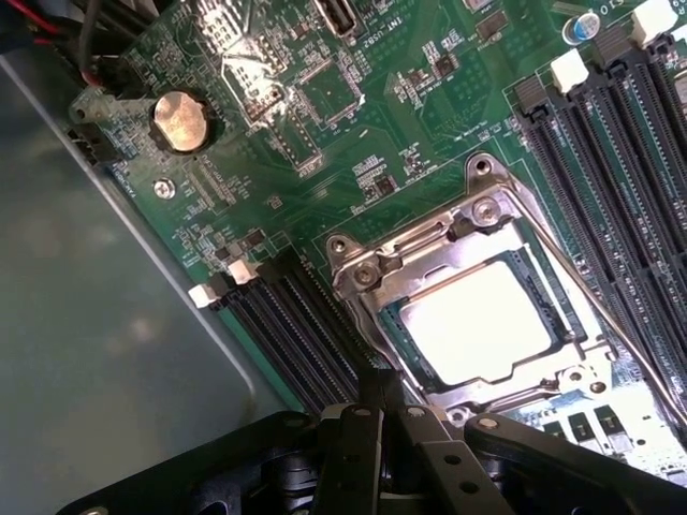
I want to know how far the silvery cpu cover at column 429, row 259 is from the camera. Answer in meters. A rough figure will do.

Around 0.14 meters.

How far does the green motherboard at column 429, row 119 lie from the point of view of this shot (meters)? A rough figure will do.

Around 0.13 meters.

Distance from camera: which is greater, point column 528, row 410 or point column 386, row 87?

Point column 528, row 410.

Tell me the distance from the camera to point column 637, row 382. Answer in meters. A rough figure will do.

Around 0.15 meters.

